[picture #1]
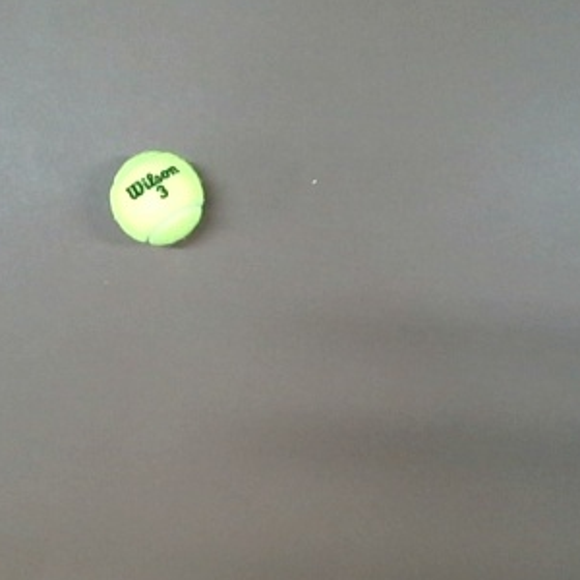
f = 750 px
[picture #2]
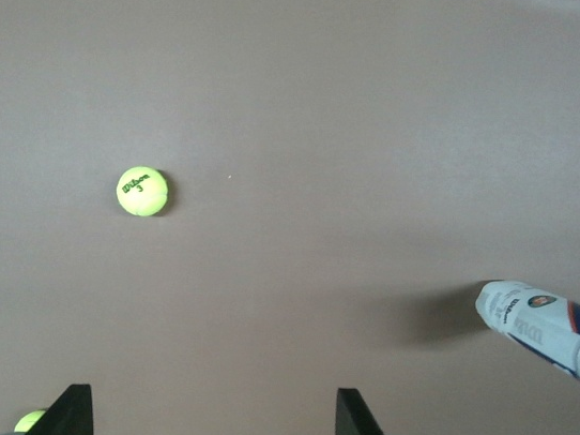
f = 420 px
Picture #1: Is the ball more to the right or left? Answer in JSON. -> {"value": "left"}
